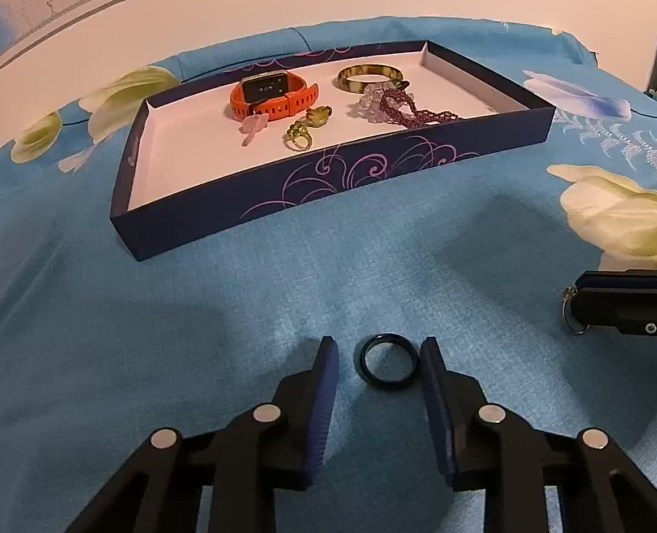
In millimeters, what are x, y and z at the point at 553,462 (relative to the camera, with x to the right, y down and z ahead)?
(49, 45, 57)

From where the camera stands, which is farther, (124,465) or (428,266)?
(428,266)

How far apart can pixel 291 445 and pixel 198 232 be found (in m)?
0.131

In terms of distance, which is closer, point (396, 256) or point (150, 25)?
point (396, 256)

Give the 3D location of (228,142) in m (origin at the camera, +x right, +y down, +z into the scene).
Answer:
(-0.076, -0.090, 0.239)

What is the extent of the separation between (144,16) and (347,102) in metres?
0.261

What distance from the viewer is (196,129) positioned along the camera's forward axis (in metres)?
0.260

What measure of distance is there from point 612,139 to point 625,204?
0.113 metres

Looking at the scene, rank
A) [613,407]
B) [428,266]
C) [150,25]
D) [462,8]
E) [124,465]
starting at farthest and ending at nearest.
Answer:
[462,8] → [150,25] → [428,266] → [613,407] → [124,465]

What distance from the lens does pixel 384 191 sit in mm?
190

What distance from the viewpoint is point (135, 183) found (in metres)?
0.199

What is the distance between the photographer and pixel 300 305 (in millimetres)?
146

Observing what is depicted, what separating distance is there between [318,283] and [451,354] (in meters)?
0.064

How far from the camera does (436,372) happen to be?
0.316ft

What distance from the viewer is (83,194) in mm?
223

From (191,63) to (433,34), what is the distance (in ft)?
0.984

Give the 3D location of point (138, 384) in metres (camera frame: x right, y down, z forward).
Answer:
(-0.082, 0.049, 0.126)

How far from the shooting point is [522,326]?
128 millimetres

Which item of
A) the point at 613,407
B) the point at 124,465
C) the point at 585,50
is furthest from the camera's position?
the point at 585,50

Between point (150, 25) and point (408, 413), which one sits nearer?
point (408, 413)

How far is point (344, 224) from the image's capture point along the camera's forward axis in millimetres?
175

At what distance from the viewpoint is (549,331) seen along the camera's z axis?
0.124 meters

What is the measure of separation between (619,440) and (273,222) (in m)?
0.192
